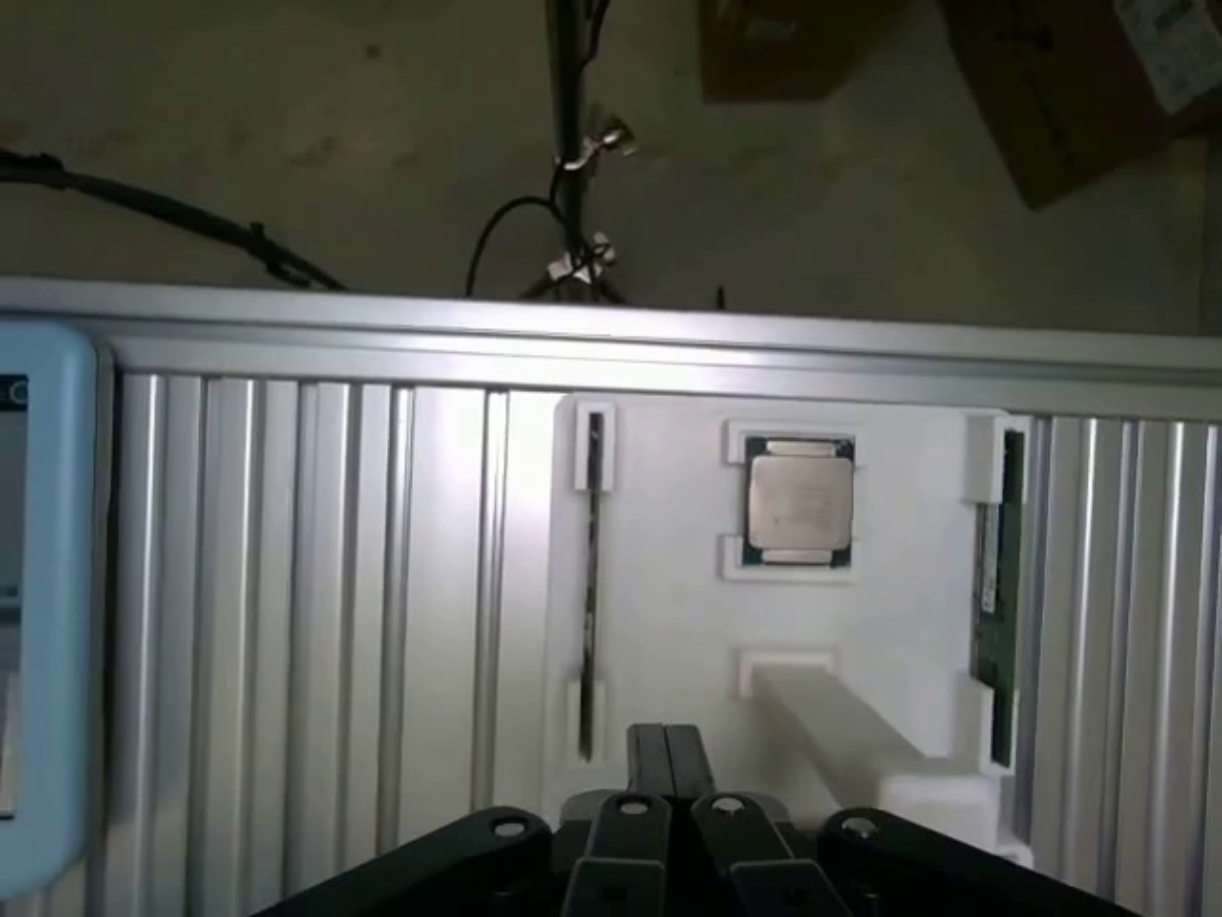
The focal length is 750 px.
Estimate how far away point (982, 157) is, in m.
1.194
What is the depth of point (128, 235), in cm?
111.5
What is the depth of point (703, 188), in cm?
116.4
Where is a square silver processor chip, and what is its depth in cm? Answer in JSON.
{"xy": [799, 491], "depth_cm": 29.9}
